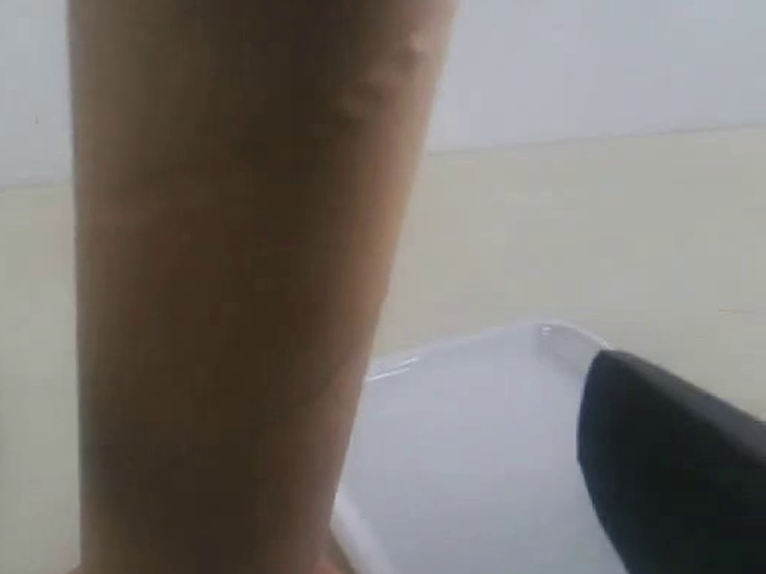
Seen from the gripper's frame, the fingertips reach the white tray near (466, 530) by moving 2.8 in right, 5.6 in down and 5.5 in forward.
